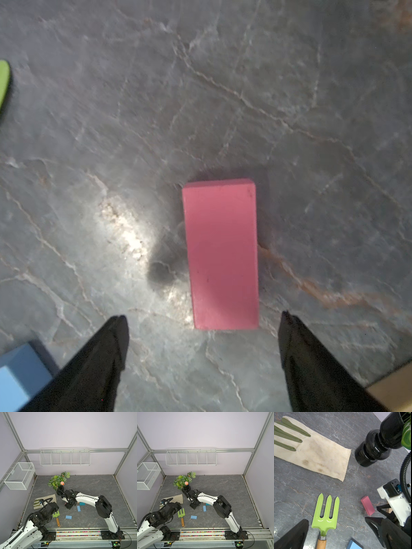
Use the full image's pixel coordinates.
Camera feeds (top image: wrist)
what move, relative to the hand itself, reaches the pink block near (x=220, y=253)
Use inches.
right by 0.3 in, then up by 1.1 in, then forward by 0.5 in
